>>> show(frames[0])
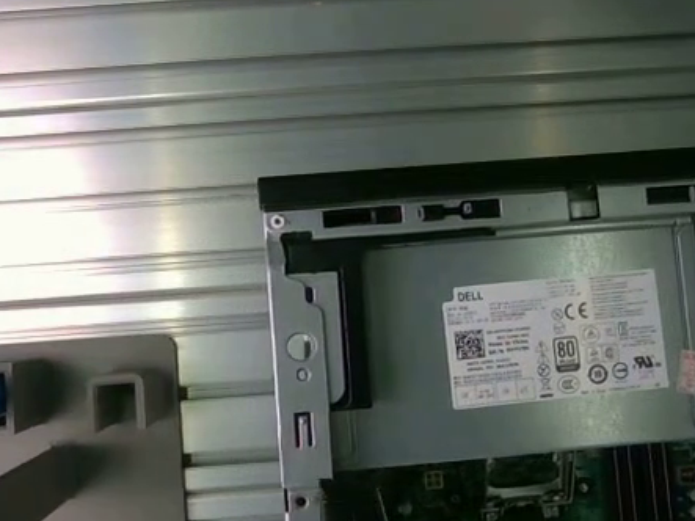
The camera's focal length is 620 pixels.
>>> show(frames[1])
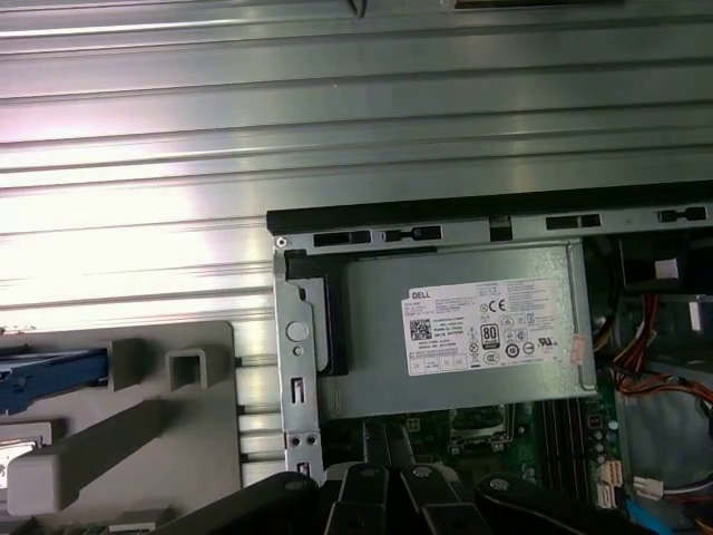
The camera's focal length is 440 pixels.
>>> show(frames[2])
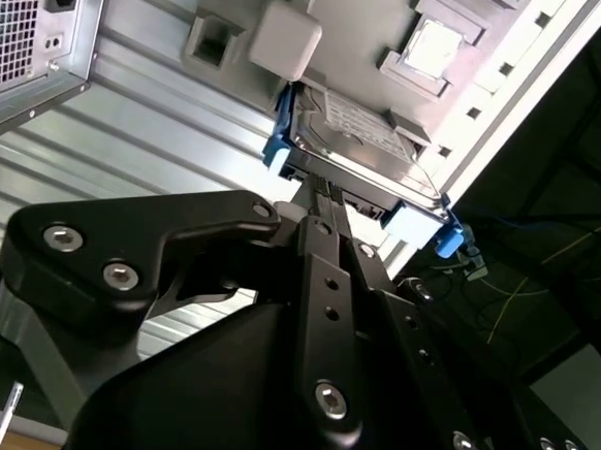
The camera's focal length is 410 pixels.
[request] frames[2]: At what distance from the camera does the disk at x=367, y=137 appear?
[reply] Approximately 259 mm
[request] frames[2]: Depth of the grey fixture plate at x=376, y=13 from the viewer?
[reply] Approximately 304 mm
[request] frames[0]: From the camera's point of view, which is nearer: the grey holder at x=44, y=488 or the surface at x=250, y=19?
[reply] The grey holder at x=44, y=488
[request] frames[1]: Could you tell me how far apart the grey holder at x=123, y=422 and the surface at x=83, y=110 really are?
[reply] Approximately 270 mm
